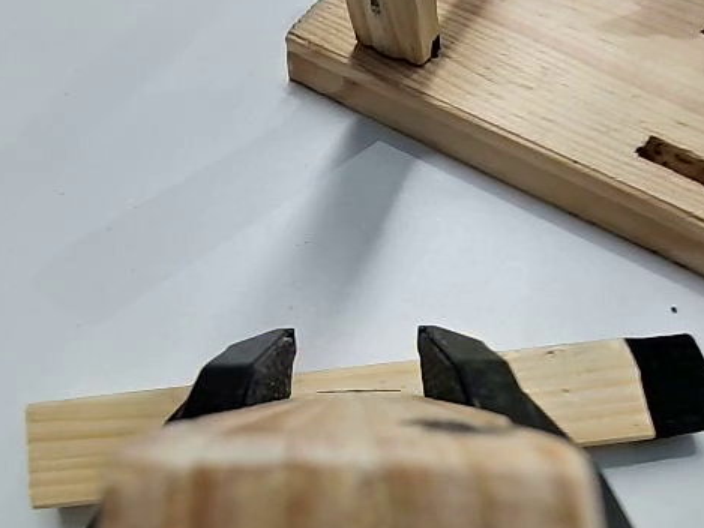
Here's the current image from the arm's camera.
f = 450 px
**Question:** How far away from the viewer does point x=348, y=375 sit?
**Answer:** 6.4 inches

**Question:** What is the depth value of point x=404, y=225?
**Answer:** 8.3 inches

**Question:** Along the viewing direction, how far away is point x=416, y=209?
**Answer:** 8.5 inches

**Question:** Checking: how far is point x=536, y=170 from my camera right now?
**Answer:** 8.1 inches

